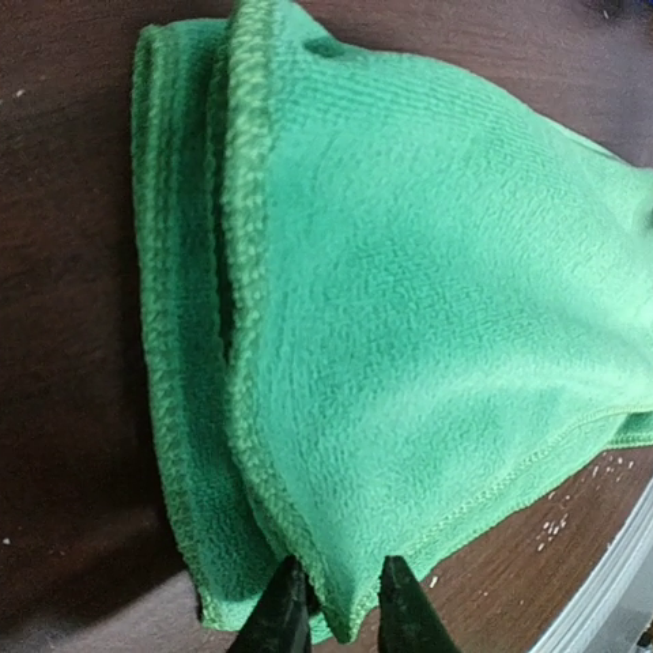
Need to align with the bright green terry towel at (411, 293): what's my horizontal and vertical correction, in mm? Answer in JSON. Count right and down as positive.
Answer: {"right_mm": 15, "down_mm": -54}
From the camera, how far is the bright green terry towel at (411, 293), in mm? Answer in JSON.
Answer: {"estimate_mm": 105}
